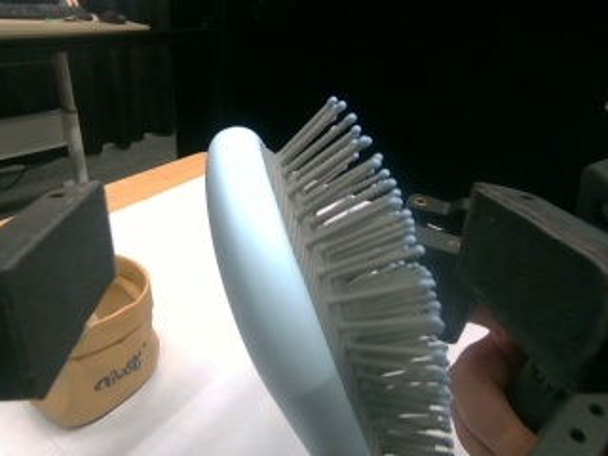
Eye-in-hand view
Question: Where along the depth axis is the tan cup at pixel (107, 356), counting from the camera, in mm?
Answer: 231 mm

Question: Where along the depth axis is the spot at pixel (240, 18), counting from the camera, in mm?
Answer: 1402 mm

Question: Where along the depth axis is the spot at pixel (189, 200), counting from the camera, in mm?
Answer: 497 mm

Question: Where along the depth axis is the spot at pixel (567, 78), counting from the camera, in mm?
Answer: 956 mm

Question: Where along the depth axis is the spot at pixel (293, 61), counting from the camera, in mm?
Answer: 1389 mm

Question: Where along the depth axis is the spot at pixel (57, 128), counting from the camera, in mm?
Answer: 1611 mm

